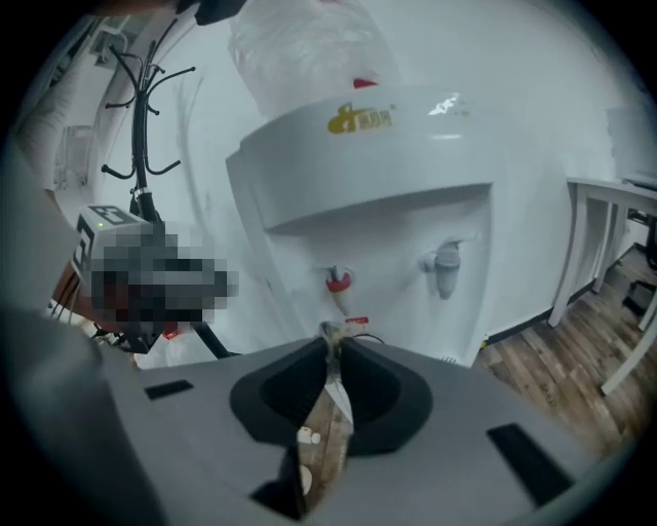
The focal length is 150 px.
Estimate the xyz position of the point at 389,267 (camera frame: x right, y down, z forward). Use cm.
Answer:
(7.4, 0.8, 18.8)

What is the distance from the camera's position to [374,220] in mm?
170

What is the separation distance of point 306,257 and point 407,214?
5.23 inches

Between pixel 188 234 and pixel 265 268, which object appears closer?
pixel 265 268

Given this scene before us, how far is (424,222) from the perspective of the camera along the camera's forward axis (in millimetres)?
159

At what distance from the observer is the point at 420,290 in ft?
0.630

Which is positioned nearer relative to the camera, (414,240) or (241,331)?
(414,240)

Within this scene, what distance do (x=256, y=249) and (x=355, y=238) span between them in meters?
0.124

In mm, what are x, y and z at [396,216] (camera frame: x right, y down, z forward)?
(74, -50, 163)

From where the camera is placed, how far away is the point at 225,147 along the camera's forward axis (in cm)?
38.8

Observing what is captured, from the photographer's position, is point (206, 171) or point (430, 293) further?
point (206, 171)

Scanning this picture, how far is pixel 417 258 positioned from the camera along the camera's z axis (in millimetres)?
177

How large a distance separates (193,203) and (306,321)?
66.0cm

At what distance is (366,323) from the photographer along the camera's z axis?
0.223m

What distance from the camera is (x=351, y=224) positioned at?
0.176 meters

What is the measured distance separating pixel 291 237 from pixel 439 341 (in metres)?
0.294

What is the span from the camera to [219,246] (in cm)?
52.2
